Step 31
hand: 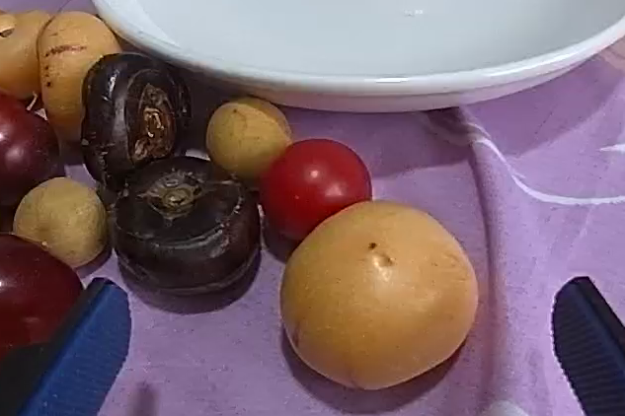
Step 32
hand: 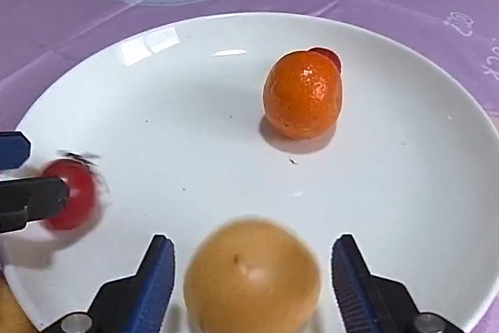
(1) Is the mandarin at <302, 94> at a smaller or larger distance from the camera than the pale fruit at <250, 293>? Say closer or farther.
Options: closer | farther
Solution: farther
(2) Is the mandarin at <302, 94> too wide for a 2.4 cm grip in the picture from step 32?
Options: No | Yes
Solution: Yes
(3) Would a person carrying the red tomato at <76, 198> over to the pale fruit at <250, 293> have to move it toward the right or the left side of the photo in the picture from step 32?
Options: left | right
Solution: right
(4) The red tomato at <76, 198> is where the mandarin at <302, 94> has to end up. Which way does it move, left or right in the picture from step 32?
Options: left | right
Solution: left
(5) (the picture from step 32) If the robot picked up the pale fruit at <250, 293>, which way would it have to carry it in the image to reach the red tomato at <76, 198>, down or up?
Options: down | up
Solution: up
